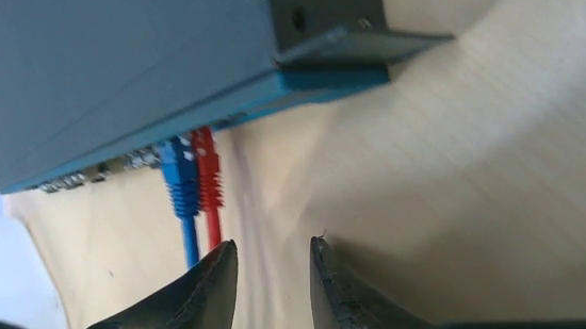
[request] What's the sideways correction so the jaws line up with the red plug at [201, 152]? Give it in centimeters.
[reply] Compared with the fingertips, the red plug at [201, 152] sits off to the side by 3 cm left.
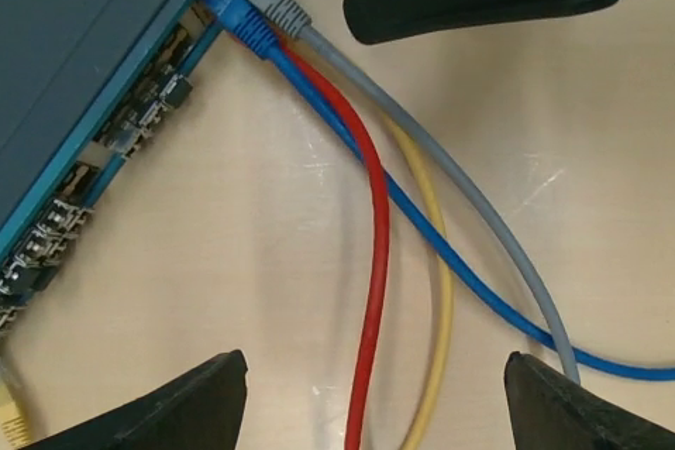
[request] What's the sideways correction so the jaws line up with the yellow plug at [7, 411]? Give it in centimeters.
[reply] Compared with the fingertips, the yellow plug at [7, 411] sits off to the side by 16 cm left.
